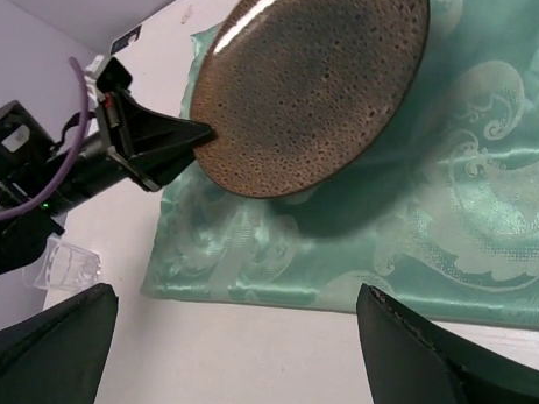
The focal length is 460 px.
Q1. distance from fingertips to the brown speckled plate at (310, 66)?
A1. Around 29.7 centimeters to the brown speckled plate.

Q2. If we only count the gripper's forward direction, how far is the placemat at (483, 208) from the fingertips?
A2. Roughly 14.8 centimeters ahead of the tips.

Q3. So is the placemat left of the fingers, or right of them?
A3. Right!

